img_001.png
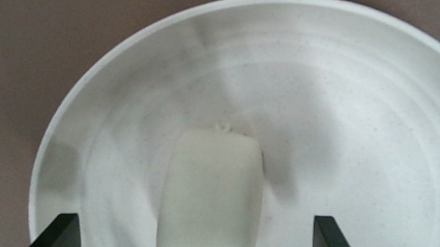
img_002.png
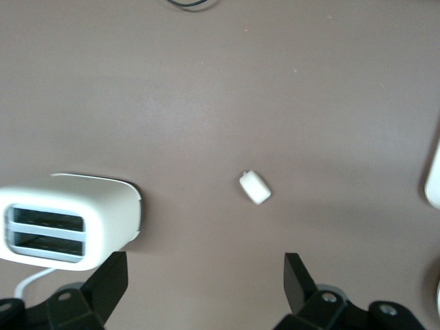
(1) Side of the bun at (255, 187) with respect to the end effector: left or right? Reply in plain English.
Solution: Horizontally, the bun at (255, 187) is offset from the gripper to the right.
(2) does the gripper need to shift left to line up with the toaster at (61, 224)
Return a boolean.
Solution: true
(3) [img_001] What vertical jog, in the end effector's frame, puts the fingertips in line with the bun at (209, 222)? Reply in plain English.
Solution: Relative to where the jaws point in the wrist view, the bun at (209, 222) is 0.014 metres up.
